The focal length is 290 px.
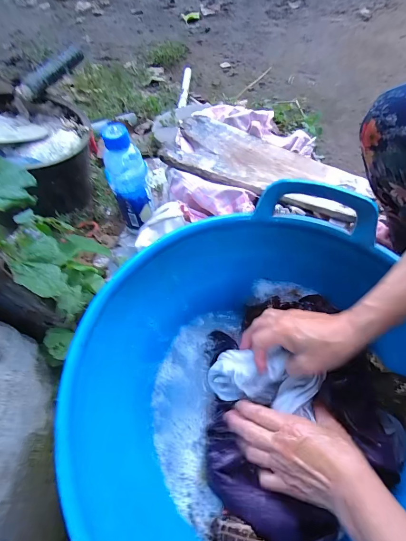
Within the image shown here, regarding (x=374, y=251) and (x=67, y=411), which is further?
(x=374, y=251)

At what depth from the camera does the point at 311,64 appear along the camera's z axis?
3.590ft

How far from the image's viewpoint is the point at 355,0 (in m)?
1.38

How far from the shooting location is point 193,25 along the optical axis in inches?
52.08

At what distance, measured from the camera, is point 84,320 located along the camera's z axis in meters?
0.30

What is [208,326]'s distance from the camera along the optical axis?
1.477 ft

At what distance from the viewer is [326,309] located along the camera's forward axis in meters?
0.40

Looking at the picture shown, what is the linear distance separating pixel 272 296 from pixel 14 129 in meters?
0.56

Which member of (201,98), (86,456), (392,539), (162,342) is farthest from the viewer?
(201,98)

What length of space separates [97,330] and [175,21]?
1.58 metres

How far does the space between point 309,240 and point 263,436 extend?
0.24 m

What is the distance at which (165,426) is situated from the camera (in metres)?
0.39

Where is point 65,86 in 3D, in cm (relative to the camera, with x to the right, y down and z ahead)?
(-47.5, -63.8, 102.1)

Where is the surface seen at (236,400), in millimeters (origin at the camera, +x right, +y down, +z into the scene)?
(43, 167, 379)

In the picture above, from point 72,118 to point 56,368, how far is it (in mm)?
468

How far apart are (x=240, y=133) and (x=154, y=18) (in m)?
1.18

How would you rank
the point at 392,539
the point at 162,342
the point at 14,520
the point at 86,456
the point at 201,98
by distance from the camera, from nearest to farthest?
the point at 392,539 < the point at 86,456 < the point at 14,520 < the point at 162,342 < the point at 201,98

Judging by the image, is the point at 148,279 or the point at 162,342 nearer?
the point at 148,279

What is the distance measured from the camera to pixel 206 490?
0.33m

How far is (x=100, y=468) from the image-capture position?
271 millimetres

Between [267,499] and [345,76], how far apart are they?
1.22 meters

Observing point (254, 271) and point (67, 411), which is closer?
point (67, 411)

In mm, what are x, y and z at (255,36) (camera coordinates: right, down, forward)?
(225, -1003, 1262)
